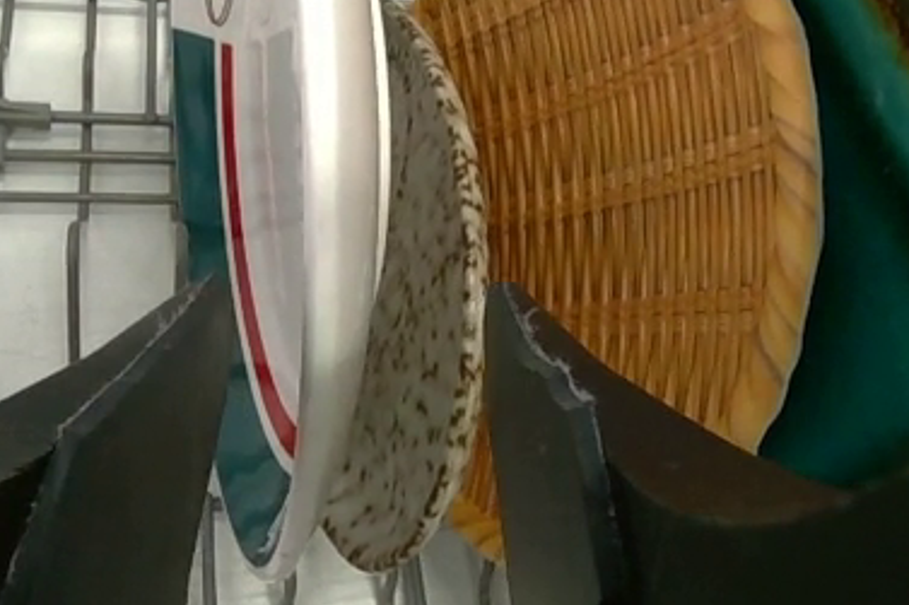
Query: If you push the wood-tone round at (x=613, y=22) sideways from its left side, as seen from the camera, does it move away from the gripper or toward the gripper?
Result: away from the gripper
Query: To put the wood-tone round at (x=613, y=22) dead centre, is aiming the camera a bit more to the left the correct fix?
Result: no
